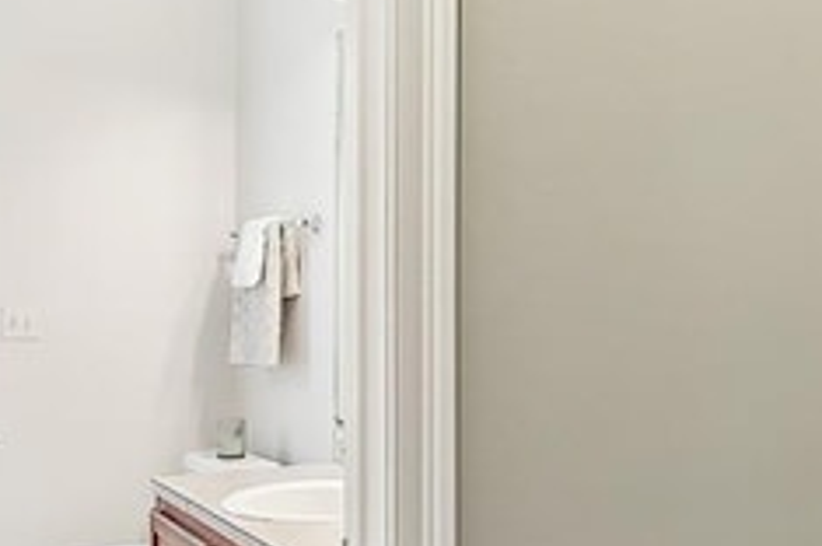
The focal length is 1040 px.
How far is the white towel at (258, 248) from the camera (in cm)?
347.7
